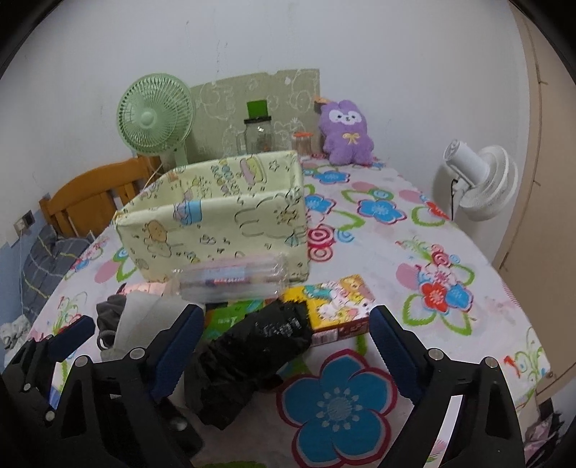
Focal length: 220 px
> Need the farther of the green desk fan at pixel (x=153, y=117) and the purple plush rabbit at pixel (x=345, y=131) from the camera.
the purple plush rabbit
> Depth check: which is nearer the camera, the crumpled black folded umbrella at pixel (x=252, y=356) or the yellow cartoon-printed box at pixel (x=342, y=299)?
the crumpled black folded umbrella
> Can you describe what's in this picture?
A round table with a floral cloth holds a cream bin, two fans, a purple plush toy, a bottle and various packages, with black gripper fingers in the foreground.
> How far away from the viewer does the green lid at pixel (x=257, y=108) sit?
around 18.4 inches
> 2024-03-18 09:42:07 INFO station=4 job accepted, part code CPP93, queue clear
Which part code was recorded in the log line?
CPP93
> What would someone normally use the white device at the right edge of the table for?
Blowing air to cool people
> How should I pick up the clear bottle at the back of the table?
Upright, gripping its body gently
